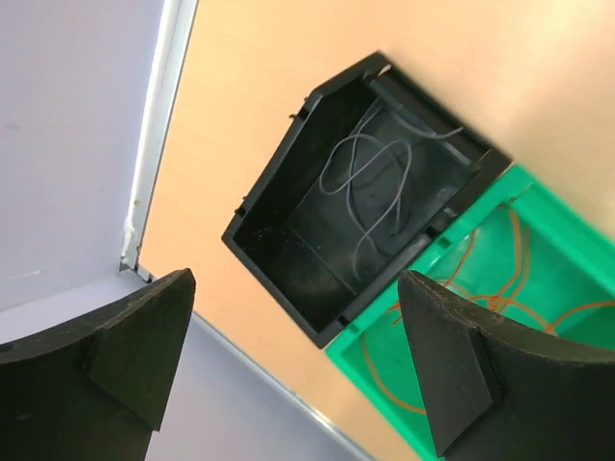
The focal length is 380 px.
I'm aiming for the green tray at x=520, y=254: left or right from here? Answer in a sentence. The green tray at x=520, y=254 is positioned to the gripper's right.
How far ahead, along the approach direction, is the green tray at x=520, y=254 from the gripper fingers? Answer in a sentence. In the pointing direction, the distance still to close between the jaws and the green tray at x=520, y=254 is 79 millimeters.
